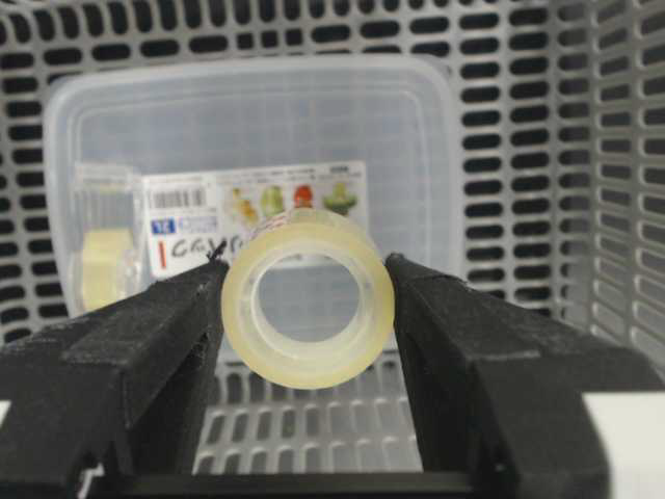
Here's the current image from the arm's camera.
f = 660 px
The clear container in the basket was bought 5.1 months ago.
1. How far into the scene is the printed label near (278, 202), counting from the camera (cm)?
about 33.2 centimeters
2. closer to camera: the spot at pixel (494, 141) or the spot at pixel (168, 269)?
the spot at pixel (168, 269)
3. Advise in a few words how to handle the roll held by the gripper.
Grip its outer sides gently but firmly
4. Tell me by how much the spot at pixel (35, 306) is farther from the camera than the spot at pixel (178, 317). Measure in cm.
about 27.4 centimeters
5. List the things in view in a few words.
Tape roll, smaller roll, lidded container, basket, black gripper
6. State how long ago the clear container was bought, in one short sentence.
The clear container was bought 5.1 months ago.
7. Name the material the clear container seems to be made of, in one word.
Plastic
